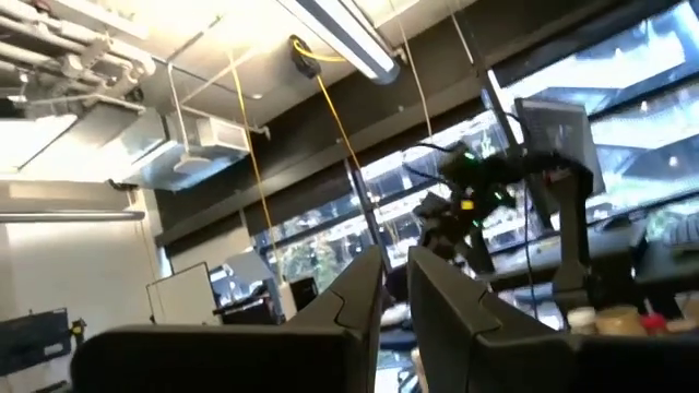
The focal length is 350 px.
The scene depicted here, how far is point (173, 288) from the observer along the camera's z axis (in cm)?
447.5

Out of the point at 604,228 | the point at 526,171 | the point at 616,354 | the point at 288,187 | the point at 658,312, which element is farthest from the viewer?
the point at 288,187

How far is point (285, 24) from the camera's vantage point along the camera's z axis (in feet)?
8.46

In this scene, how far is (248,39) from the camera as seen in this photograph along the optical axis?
8.601ft

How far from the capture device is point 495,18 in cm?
294.2

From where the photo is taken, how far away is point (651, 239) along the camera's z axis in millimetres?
1116

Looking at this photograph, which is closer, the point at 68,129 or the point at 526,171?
the point at 526,171

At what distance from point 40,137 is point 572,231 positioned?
349.4cm

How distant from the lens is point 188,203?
4.19m

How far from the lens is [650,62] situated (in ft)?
9.35

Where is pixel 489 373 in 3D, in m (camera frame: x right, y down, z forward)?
(0.021, 0.026, 0.054)

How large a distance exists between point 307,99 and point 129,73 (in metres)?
1.65

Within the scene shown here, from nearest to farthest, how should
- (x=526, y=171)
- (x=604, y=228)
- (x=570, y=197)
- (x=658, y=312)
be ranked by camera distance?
1. (x=526, y=171)
2. (x=570, y=197)
3. (x=658, y=312)
4. (x=604, y=228)

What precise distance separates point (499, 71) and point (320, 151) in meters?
1.80

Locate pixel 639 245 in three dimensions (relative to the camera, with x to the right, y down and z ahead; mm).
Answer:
(789, 123, 963)

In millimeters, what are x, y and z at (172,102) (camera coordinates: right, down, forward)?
(-1564, -853, 3041)

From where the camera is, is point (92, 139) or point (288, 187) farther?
point (288, 187)

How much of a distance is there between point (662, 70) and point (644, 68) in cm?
11.8

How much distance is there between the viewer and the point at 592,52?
296.6cm

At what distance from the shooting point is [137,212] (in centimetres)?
414.5

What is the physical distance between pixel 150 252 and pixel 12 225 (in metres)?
1.26

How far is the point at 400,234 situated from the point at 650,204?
2185 millimetres

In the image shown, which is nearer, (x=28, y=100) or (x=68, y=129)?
(x=28, y=100)
